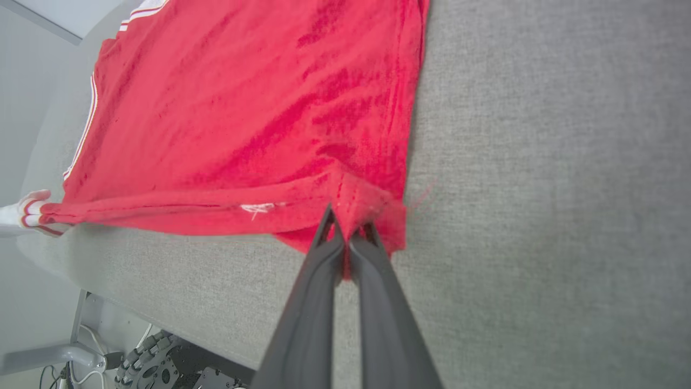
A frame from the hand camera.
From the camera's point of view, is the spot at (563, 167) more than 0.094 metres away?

Yes

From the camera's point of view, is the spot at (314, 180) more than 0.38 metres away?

No

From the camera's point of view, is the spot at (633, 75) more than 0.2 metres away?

No

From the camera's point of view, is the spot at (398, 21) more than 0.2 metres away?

No

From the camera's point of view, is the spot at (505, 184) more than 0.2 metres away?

No

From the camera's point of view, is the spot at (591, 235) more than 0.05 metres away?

Yes

